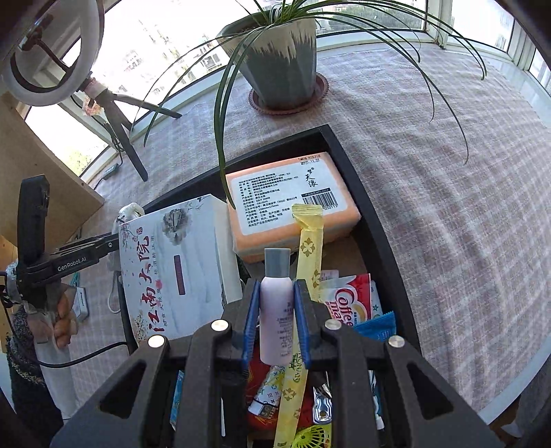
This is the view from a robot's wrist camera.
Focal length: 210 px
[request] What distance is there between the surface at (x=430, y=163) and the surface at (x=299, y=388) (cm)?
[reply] 29.2
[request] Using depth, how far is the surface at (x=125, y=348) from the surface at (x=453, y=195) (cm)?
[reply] 54.0
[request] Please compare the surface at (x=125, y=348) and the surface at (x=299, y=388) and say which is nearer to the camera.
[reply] surface at (x=299, y=388)
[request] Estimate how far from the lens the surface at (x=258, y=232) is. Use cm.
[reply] 17.0
